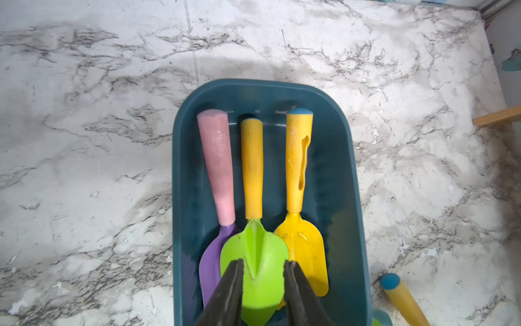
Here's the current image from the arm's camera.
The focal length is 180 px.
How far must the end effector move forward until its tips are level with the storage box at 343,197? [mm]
Approximately 92 millimeters.

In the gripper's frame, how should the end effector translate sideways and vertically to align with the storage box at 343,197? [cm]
8.3 centimeters right; 2.3 centimeters down.

